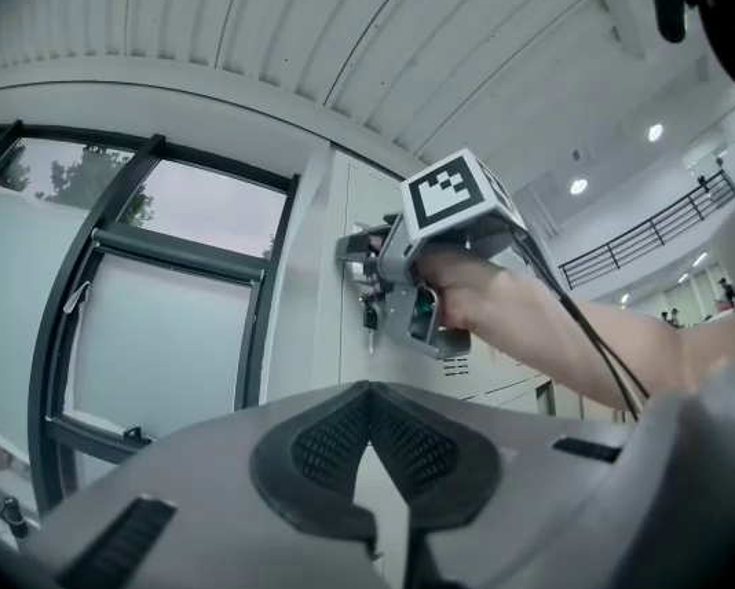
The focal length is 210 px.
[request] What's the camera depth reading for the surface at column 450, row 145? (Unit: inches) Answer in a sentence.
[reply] The camera's distance to the surface at column 450, row 145 comes out to 49.5 inches.
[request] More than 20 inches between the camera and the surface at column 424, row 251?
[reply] no
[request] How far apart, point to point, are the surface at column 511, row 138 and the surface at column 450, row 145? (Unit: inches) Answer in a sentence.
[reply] The 3D distance between the surface at column 511, row 138 and the surface at column 450, row 145 comes to 18.8 inches.
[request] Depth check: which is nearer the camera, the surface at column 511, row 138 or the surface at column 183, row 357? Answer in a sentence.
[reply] For the surface at column 511, row 138 versus the surface at column 183, row 357, closer to the camera is the surface at column 183, row 357.
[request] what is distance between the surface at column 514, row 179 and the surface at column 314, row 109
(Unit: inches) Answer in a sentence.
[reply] The distance separating the surface at column 514, row 179 and the surface at column 314, row 109 is roughly 56.9 inches.
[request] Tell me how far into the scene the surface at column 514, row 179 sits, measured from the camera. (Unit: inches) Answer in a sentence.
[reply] From where the picture was taken, the surface at column 514, row 179 is about 47.2 inches away.
